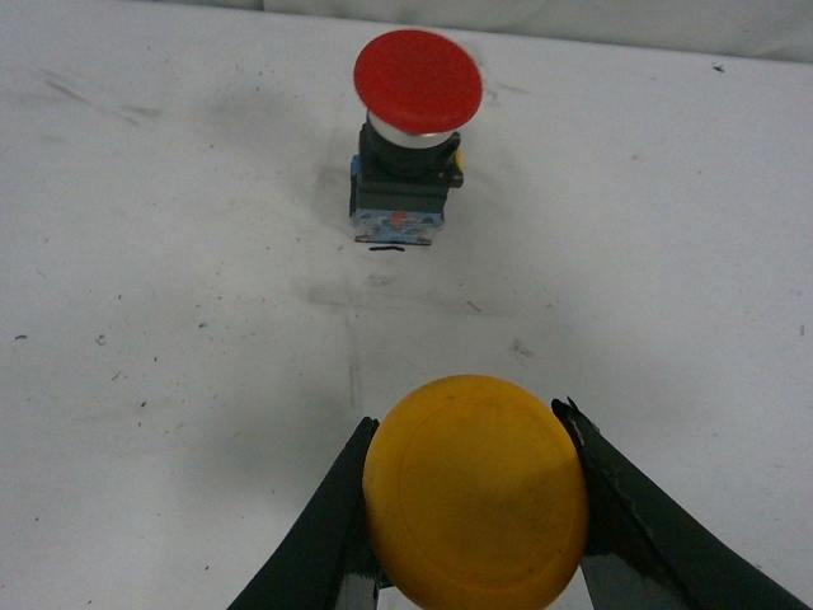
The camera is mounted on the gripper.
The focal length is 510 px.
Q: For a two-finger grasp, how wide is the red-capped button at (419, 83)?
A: 1.5 in
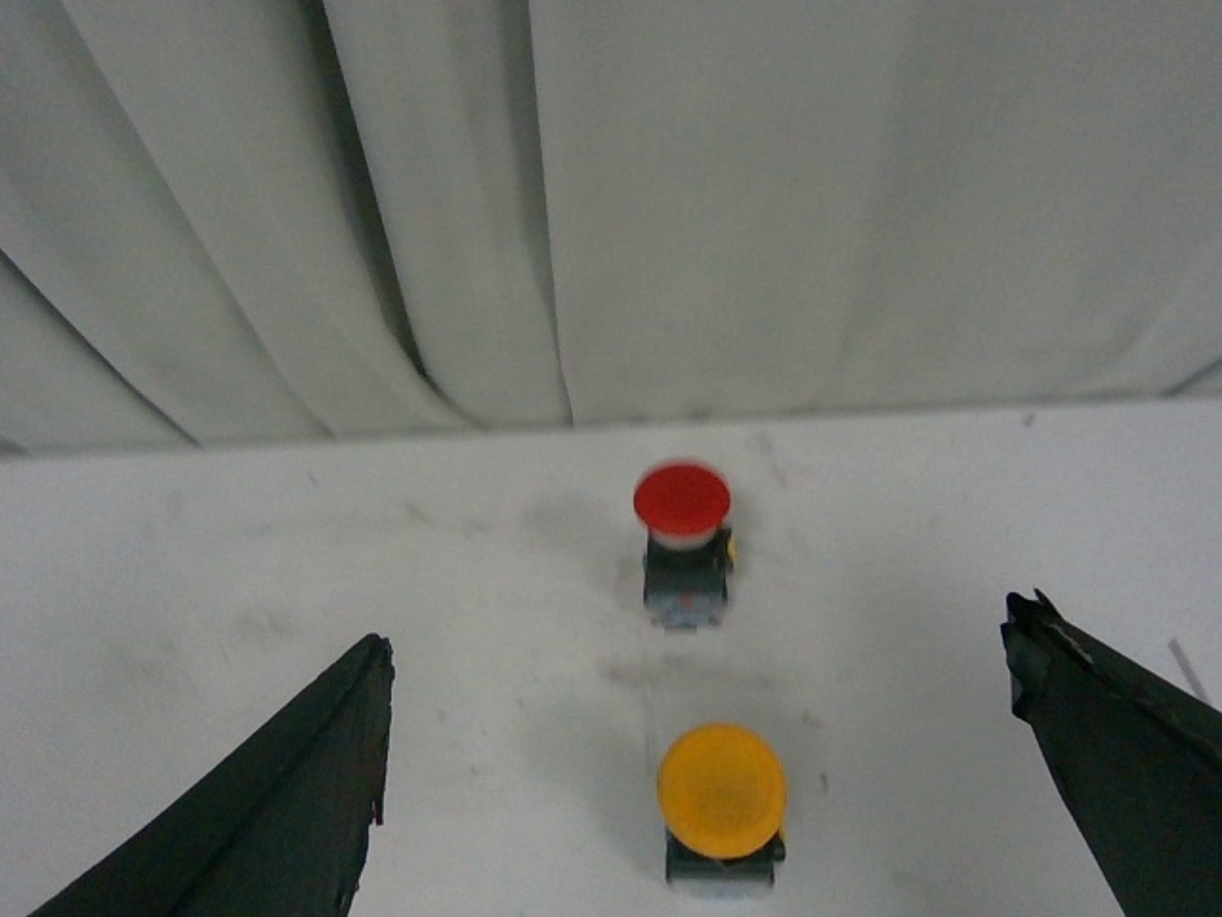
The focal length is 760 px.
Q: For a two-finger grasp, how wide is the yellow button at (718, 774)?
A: 1.5 in
